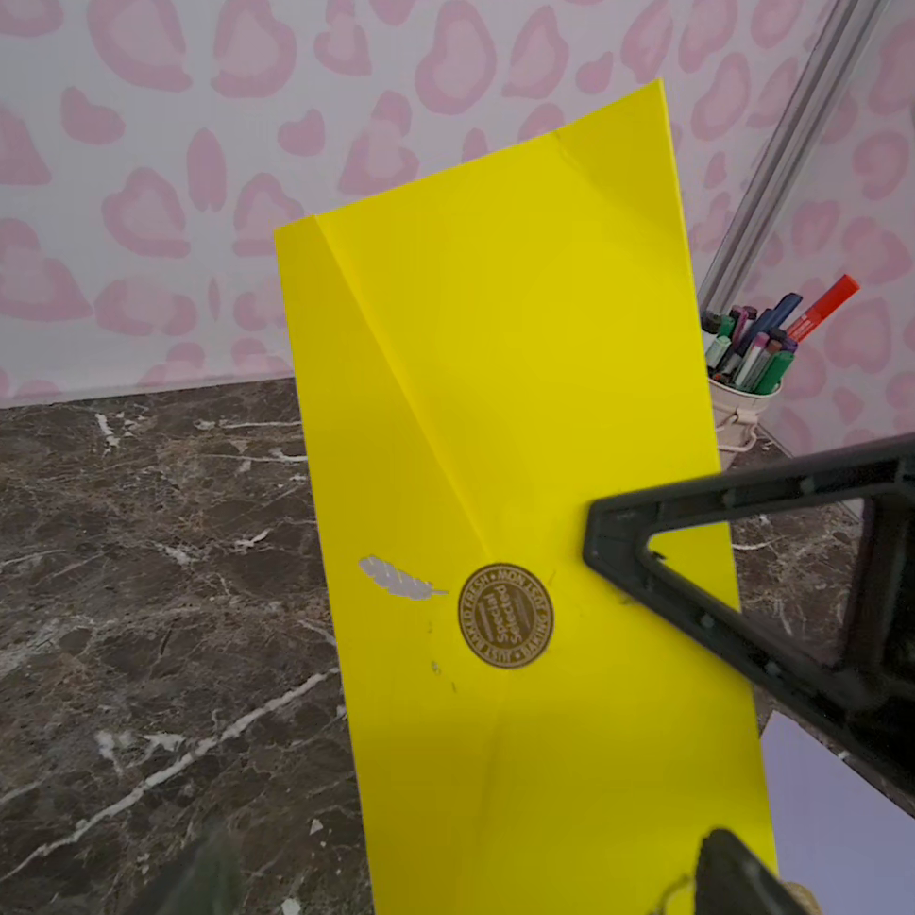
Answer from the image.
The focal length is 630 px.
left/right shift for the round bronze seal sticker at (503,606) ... 1.0 centimetres right
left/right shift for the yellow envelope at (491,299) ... 0.7 centimetres right
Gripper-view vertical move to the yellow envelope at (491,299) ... up
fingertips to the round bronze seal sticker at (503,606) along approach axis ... 6.3 centimetres
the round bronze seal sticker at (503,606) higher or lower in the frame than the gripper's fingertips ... higher
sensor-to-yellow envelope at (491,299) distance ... 14.7 centimetres
